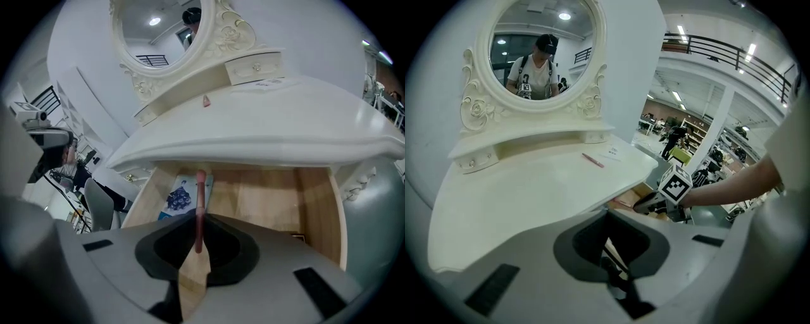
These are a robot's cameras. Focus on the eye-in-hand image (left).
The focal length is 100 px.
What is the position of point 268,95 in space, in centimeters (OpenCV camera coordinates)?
(9.5, -9.9, 9.7)

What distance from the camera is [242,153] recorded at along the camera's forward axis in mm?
72

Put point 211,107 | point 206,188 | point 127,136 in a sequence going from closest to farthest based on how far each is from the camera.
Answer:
point 211,107 < point 206,188 < point 127,136

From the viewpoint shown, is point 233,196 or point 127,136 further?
point 127,136

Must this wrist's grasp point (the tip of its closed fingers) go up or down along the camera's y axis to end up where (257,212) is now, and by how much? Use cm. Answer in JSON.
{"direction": "down", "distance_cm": 2.4}

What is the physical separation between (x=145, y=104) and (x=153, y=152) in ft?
1.368

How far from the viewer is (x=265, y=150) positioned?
6.0cm

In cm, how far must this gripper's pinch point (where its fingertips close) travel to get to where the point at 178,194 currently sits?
13.5

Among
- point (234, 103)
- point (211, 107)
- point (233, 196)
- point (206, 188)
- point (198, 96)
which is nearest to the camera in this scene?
point (234, 103)

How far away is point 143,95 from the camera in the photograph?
1.464 ft

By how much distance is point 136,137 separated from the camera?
1.104 feet

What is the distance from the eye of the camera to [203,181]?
141mm

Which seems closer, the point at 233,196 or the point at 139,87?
the point at 233,196

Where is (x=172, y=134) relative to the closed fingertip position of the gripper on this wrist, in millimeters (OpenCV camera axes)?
(-35, -102, 29)

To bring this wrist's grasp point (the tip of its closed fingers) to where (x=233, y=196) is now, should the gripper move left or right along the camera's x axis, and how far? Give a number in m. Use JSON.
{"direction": "right", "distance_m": 0.071}

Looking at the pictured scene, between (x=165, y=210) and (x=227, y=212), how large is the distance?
0.149 m

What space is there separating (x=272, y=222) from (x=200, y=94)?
0.504 m

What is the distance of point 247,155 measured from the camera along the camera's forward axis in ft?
0.229

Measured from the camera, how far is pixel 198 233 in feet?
0.336

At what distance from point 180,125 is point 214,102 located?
0.287 feet

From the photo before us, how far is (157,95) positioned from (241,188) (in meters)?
0.472

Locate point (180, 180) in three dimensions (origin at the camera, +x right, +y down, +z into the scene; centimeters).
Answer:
(-5.5, 3.5, 26.2)

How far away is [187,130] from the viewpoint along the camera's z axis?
12.1 cm

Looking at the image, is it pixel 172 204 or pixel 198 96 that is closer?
pixel 172 204

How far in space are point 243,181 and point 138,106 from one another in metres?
0.883

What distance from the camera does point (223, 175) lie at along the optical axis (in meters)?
0.216

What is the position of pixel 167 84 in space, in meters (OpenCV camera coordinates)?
(-0.161, -0.419, 0.374)
